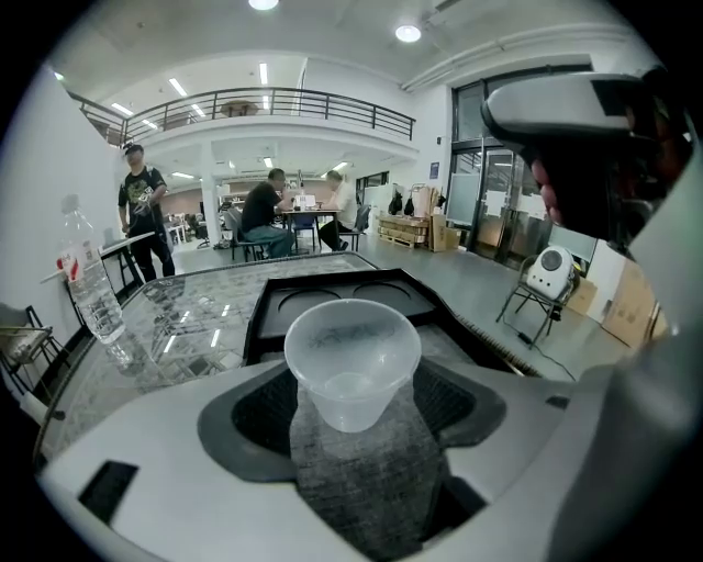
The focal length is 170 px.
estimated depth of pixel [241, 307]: 22.9 cm
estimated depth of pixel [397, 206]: 457.9 cm
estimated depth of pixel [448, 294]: 164.8 cm
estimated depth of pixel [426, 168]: 366.7 cm
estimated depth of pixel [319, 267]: 38.4 cm
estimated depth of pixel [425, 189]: 358.2 cm
